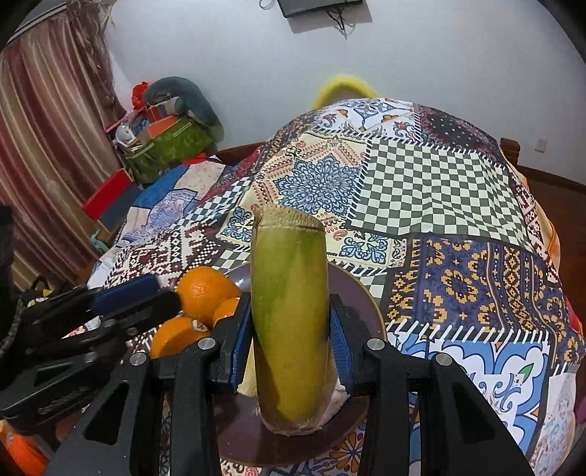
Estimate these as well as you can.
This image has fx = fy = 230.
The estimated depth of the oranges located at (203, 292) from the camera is 17.1 centimetres.
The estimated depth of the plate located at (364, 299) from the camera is 17.2 centimetres.
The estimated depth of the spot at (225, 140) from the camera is 155.3 centimetres.
